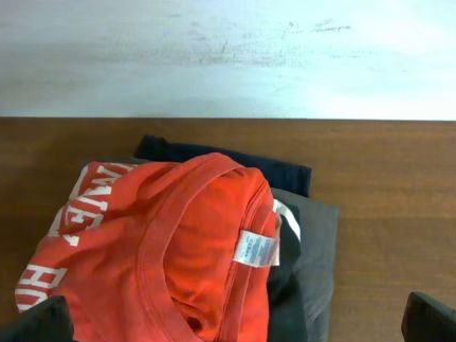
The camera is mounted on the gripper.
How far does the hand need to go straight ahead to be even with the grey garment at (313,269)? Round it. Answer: 22 centimeters
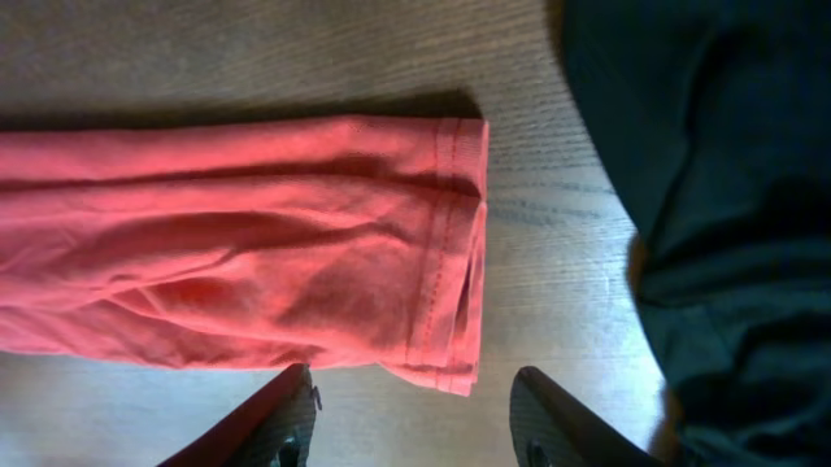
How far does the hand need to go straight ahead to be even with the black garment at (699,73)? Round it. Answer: 5 centimeters
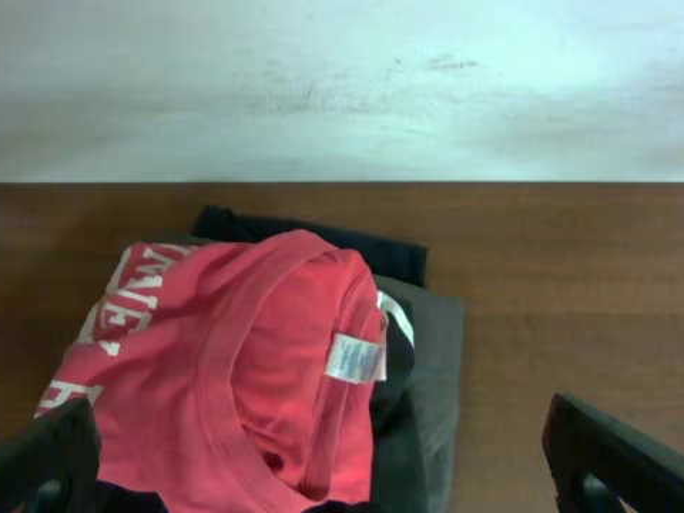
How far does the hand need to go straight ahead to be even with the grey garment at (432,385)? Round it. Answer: 21 centimeters
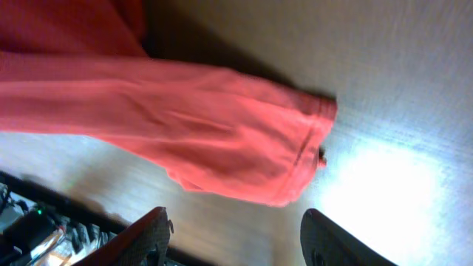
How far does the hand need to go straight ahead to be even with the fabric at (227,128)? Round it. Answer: 15 centimeters
